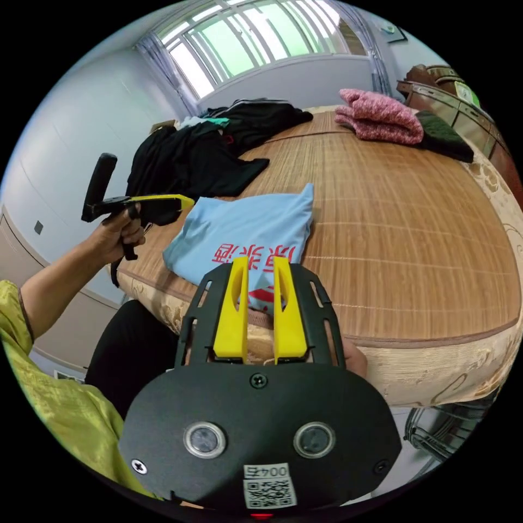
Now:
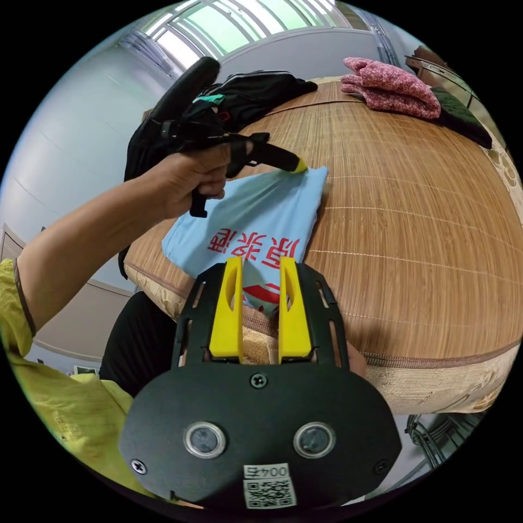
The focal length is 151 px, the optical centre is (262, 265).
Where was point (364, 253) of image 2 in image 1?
[351, 257]
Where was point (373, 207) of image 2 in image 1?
[358, 222]
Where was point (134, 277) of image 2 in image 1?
[128, 284]
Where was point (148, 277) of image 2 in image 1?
[146, 283]
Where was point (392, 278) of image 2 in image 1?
[376, 275]
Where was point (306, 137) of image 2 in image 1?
[302, 164]
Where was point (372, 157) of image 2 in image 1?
[358, 182]
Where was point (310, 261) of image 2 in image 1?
[306, 265]
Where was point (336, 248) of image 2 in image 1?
[329, 254]
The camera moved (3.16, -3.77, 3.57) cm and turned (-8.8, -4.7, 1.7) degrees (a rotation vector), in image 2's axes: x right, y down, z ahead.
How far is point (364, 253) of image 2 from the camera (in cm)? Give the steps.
Same point in image 1: (351, 257)
Lens distortion: too large to triangulate
Depth by eye ≈ 19.5 cm
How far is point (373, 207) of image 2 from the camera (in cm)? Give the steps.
Same point in image 1: (358, 222)
Lens distortion: too large to triangulate
Depth by eye ≈ 20.9 cm
